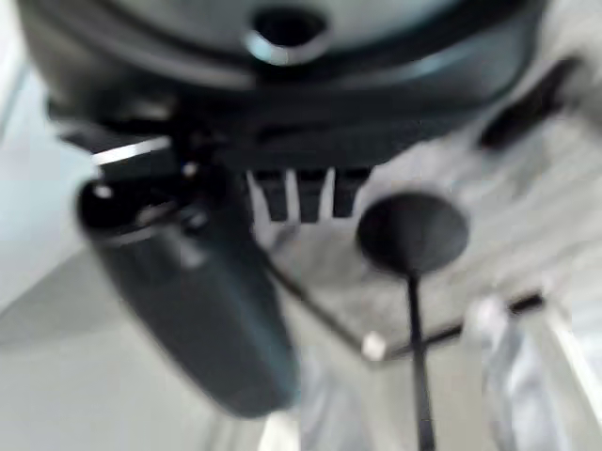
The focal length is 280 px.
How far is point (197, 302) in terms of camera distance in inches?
2.70

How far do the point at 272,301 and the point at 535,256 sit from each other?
0.869 metres

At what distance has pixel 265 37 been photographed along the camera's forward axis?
4.4 cm

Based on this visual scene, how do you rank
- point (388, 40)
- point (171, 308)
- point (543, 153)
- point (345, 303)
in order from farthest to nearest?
point (345, 303) > point (543, 153) > point (171, 308) > point (388, 40)

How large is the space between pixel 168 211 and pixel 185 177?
0.010m

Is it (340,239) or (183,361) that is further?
(340,239)

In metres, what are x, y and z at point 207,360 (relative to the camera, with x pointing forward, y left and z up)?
(0.077, 0.025, -0.034)

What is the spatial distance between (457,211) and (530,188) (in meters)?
0.200

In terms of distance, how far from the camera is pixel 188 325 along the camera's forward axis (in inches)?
2.80

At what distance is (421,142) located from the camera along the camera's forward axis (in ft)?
0.215

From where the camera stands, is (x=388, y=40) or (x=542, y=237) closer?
(x=388, y=40)

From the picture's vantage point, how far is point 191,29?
4.3cm

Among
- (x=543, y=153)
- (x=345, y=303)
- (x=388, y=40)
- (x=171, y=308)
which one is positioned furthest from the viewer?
(x=345, y=303)

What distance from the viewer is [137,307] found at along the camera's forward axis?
0.219ft

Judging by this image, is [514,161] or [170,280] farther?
[514,161]

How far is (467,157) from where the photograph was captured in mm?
643

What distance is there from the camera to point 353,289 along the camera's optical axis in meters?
0.863

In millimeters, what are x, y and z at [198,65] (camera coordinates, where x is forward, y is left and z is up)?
(45, 16, 27)

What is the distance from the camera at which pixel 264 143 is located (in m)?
0.062

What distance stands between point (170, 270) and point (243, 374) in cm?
4.1

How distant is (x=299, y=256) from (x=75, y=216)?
78.4cm

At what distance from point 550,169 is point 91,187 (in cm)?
81.8

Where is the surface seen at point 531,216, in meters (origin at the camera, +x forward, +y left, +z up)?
(0.674, -0.550, 0.044)
